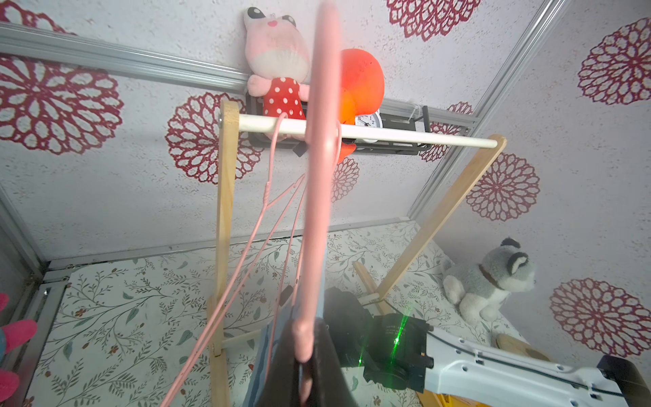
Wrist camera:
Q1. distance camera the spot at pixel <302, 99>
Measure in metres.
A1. 0.420 metres

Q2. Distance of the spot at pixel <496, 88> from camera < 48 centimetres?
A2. no

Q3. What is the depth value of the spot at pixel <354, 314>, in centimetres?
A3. 32.3 centimetres

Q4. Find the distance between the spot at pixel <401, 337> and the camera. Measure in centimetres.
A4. 31.8 centimetres

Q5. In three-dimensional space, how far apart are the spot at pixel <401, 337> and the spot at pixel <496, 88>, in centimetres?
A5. 78.2 centimetres

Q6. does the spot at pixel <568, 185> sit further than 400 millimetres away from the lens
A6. yes

